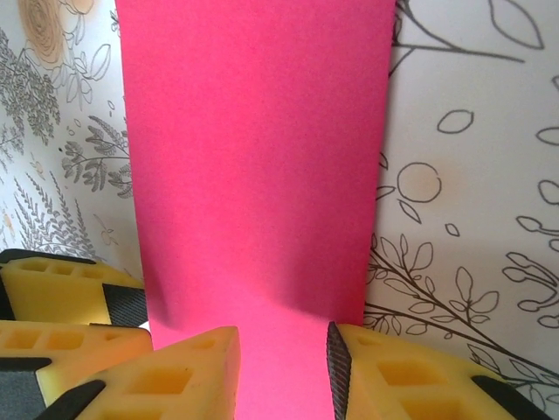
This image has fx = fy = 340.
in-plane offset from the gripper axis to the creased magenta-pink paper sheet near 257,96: Left by 0.7 cm, up by 6.1 cm.
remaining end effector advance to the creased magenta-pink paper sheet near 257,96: 2.1 cm.
